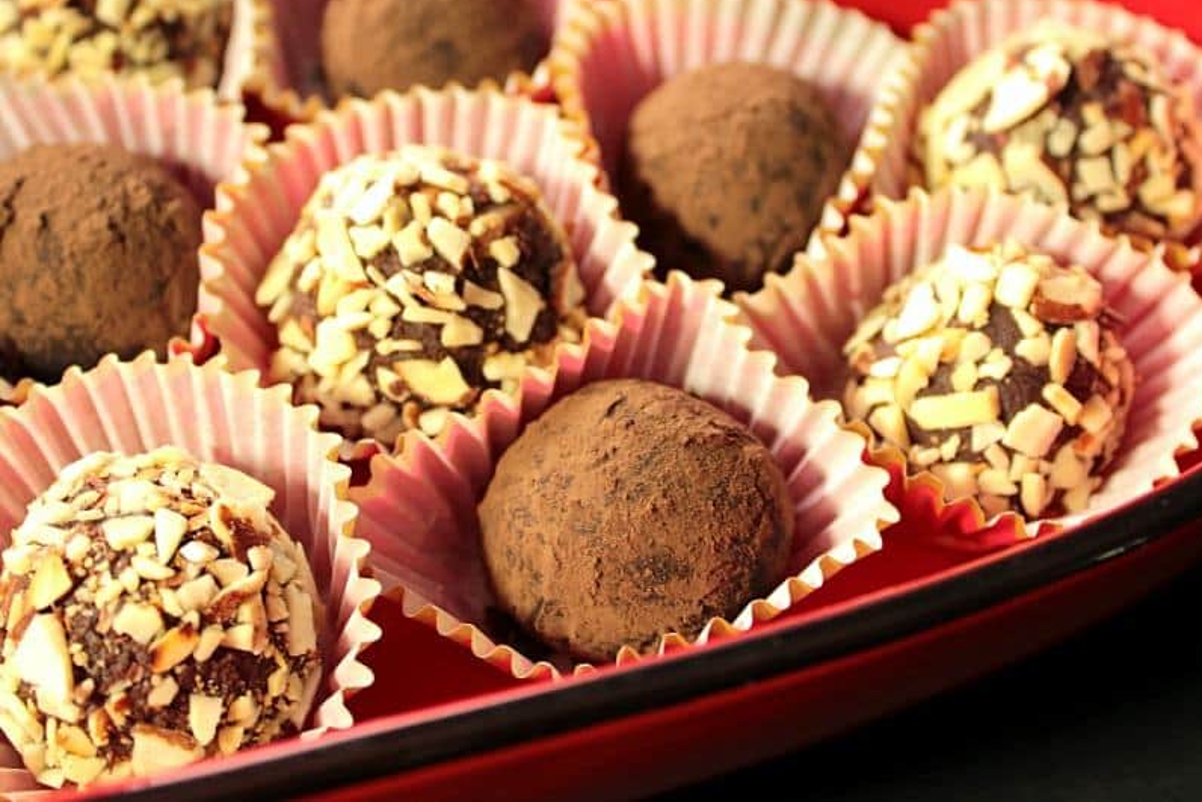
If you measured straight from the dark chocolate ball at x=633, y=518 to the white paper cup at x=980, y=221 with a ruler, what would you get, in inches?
Estimated: 2.2 inches.
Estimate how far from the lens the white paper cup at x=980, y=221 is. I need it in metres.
Approximately 0.214 metres.
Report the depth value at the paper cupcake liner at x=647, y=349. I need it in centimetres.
The paper cupcake liner at x=647, y=349 sits about 20.4 centimetres away.
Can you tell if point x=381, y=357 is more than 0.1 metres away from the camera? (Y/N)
Y
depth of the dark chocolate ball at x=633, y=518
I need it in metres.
Somewhere near 0.182 metres.
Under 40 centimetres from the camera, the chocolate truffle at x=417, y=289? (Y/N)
Y
